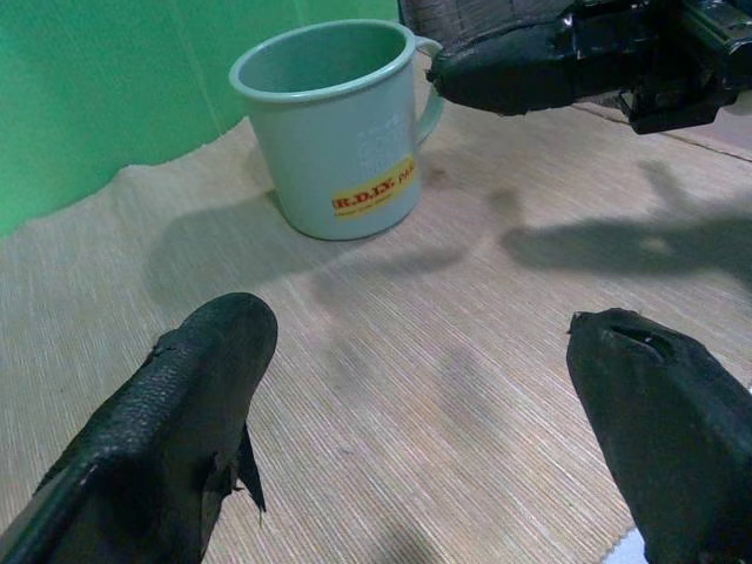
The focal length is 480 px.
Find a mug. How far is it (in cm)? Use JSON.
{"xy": [335, 123], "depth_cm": 19.5}
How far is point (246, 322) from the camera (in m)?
0.089
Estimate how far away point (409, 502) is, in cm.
15.4
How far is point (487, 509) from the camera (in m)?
0.149
